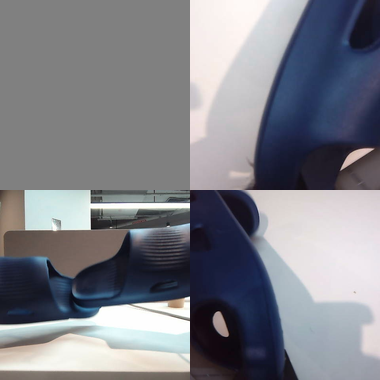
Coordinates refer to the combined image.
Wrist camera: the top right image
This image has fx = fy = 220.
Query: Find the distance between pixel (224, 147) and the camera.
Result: about 0.219 meters
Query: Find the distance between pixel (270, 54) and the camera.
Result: about 0.215 meters
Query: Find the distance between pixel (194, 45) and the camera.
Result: about 0.212 meters
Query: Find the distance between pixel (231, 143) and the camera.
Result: about 0.220 meters
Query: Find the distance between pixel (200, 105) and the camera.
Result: about 0.216 meters
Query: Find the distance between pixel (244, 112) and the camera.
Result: about 0.220 meters
